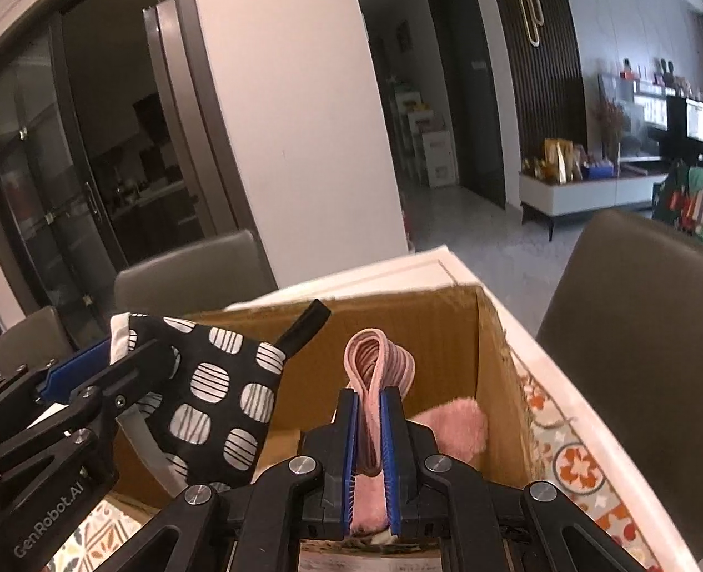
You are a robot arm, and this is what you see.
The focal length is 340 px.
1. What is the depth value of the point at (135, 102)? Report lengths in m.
2.57 m
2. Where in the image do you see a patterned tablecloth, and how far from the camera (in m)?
(573, 453), 0.21 m
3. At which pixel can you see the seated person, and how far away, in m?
There isn't a seated person in this view.
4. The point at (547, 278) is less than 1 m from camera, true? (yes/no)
no
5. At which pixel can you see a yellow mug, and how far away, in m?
There isn't a yellow mug in this view.
